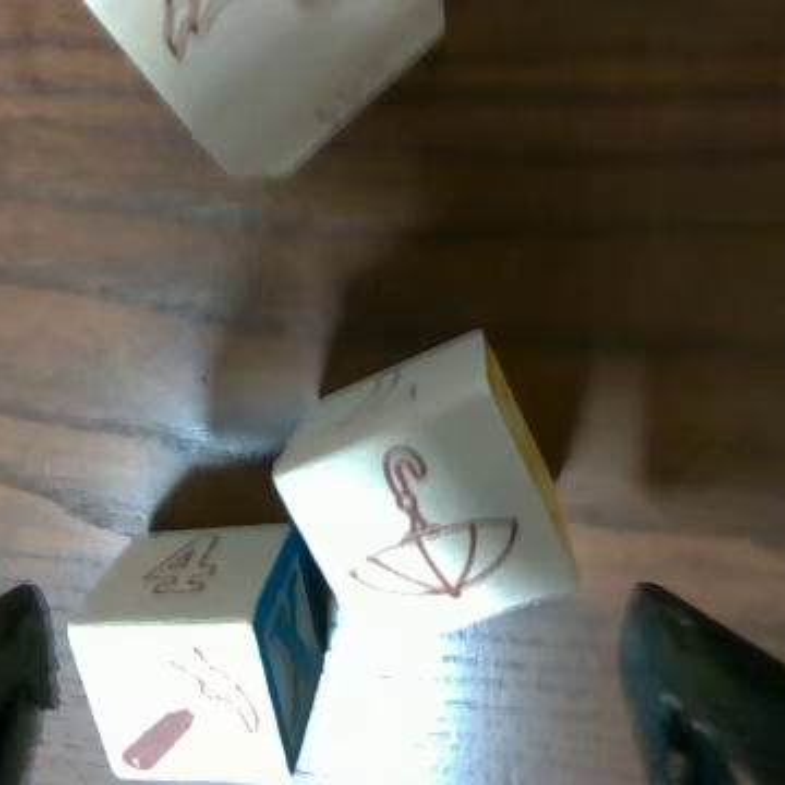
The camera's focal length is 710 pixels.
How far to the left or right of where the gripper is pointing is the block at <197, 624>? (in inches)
Left 0.7 in
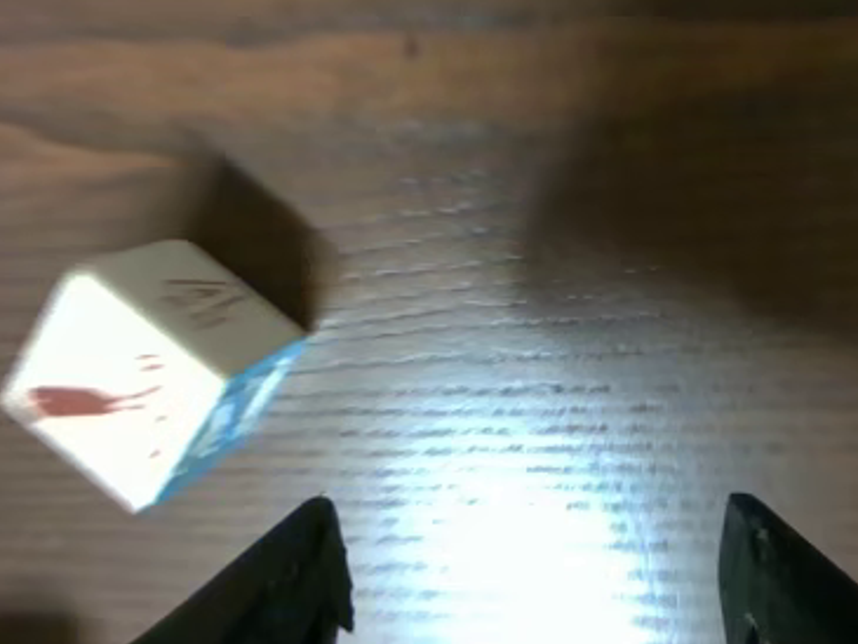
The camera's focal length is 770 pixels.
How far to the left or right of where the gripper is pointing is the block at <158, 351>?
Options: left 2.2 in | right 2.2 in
left 2.2 in
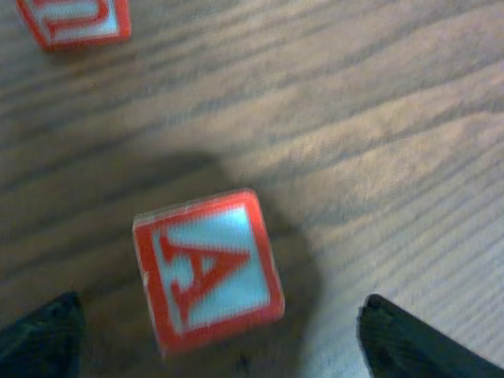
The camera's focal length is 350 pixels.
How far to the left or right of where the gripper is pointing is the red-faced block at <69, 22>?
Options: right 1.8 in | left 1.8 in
left 1.8 in
